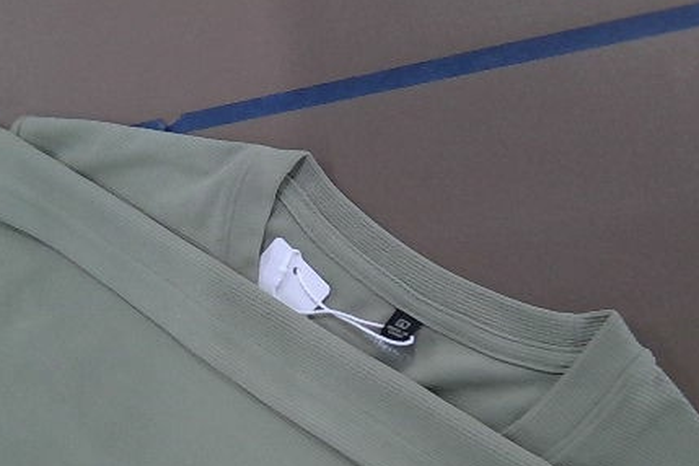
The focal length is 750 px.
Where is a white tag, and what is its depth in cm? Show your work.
Pixel: (279, 258)
Edge pixels: (263, 253), (316, 306)
Apparent size = sqrt((316 - 263)^2 + (306 - 253)^2) = 75 px
Physical size ≈ 3.8 cm
Depth = focal length * physical size / apparent size = 750 * 3.8 / 75 = 38.0 cm
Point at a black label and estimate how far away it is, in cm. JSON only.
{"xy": [400, 326], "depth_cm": 34.5}
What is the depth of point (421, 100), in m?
0.35
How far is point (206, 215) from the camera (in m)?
0.38
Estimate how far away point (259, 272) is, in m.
0.37
